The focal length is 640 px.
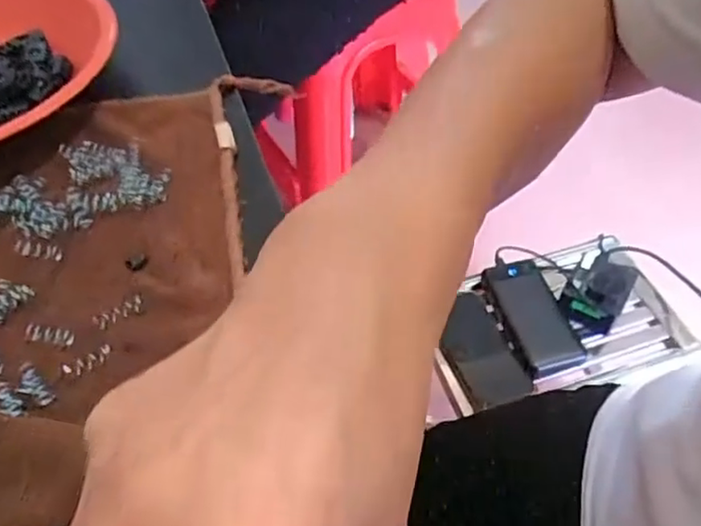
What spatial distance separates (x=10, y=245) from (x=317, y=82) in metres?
0.785

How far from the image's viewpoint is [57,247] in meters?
0.286

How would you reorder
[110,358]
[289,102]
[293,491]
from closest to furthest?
[293,491]
[110,358]
[289,102]

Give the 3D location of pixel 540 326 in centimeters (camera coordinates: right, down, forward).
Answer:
(22.6, 7.6, 75.3)

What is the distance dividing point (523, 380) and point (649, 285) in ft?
0.706

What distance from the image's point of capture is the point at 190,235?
0.946ft

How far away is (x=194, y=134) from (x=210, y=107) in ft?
0.084

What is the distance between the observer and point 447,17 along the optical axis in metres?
1.024

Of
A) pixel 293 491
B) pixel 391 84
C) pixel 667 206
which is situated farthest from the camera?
pixel 391 84

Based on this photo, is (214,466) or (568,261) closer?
(214,466)

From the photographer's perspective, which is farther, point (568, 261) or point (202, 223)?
point (568, 261)

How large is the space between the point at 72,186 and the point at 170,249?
65 mm

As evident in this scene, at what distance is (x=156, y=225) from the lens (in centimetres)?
29.2

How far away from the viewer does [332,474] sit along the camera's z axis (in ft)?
0.447

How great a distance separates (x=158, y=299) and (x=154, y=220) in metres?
0.048

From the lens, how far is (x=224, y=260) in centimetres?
27.8

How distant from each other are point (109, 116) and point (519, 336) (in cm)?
54.7

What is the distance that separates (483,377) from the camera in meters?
0.722

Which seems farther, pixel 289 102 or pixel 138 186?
pixel 289 102

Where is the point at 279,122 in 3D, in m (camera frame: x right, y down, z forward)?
(-0.114, -0.227, 1.046)

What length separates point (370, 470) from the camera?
14.0cm

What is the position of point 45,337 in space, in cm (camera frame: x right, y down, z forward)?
(-11.8, 2.9, 25.4)

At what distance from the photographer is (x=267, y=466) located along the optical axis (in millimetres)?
134
